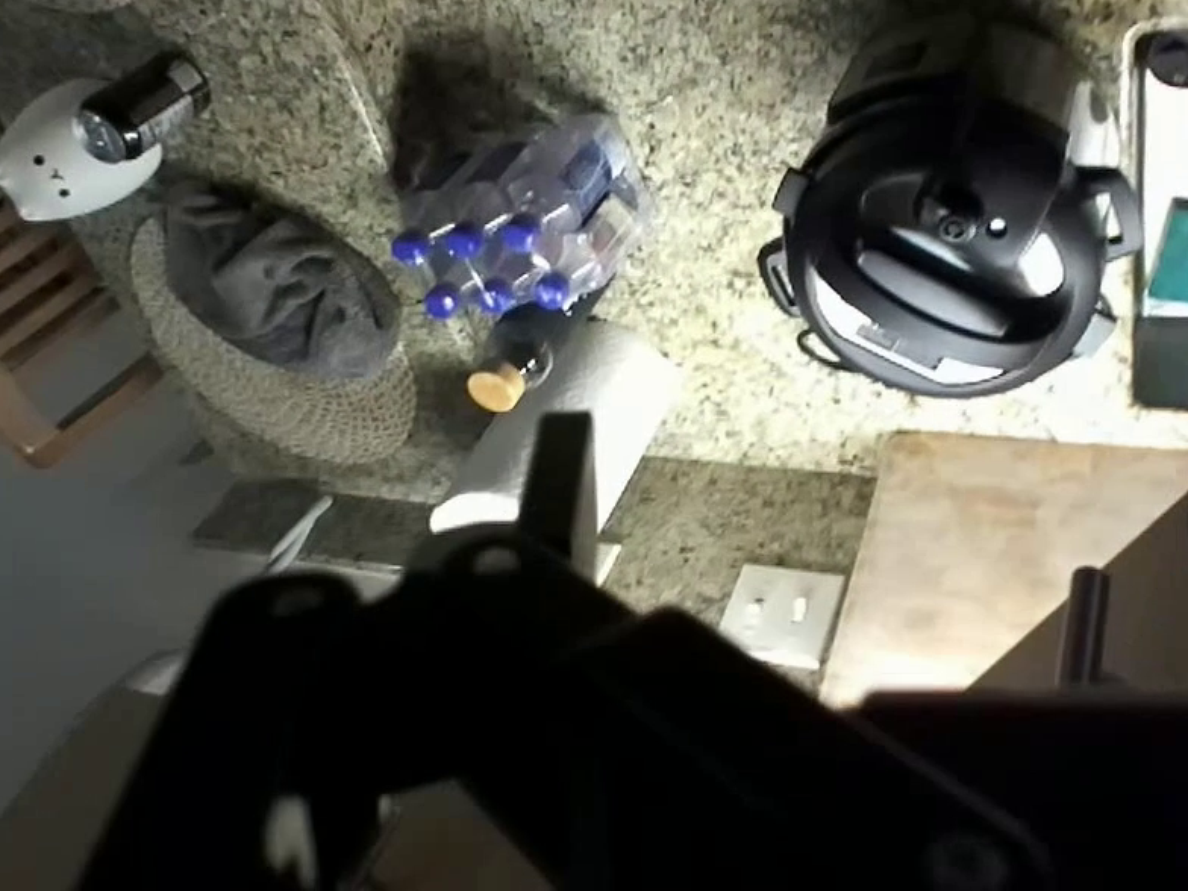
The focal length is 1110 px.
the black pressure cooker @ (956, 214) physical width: 8.8 in
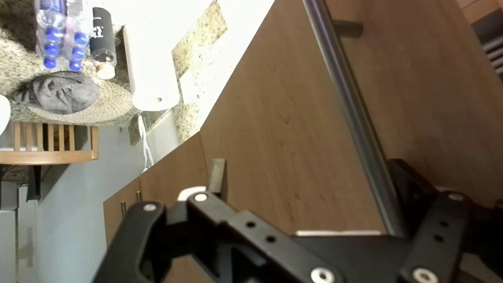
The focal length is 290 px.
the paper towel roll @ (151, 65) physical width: 6.0 in
